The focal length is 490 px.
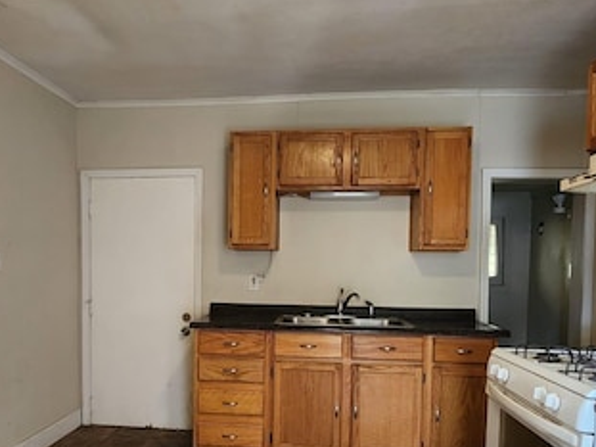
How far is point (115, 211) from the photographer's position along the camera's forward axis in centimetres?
365

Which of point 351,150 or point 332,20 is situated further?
point 351,150

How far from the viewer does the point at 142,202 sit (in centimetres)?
365

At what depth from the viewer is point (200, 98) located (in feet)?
12.1

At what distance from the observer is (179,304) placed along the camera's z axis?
3.55 m

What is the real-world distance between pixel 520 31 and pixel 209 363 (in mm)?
2505

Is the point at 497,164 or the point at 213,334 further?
the point at 497,164

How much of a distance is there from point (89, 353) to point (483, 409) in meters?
2.80

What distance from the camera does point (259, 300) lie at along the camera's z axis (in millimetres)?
3550

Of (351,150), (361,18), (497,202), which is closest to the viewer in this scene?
(361,18)

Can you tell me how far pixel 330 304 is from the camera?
351 cm

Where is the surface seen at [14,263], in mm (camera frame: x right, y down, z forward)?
(-1746, 257, 2816)

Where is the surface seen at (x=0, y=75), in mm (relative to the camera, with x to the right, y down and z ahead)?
(-1737, -831, 2831)

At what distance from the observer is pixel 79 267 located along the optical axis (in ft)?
11.8

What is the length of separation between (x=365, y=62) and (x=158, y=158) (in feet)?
5.28

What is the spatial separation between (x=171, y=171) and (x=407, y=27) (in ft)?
6.10

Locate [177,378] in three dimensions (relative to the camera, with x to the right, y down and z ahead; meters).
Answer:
(-0.93, 1.20, 3.49)

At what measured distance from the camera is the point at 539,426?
1616 millimetres

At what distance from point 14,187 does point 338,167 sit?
203cm

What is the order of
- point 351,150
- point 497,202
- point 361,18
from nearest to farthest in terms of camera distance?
point 361,18
point 351,150
point 497,202

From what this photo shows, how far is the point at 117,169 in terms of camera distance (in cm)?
368

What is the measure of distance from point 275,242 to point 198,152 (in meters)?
0.91

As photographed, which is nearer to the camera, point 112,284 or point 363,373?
point 363,373
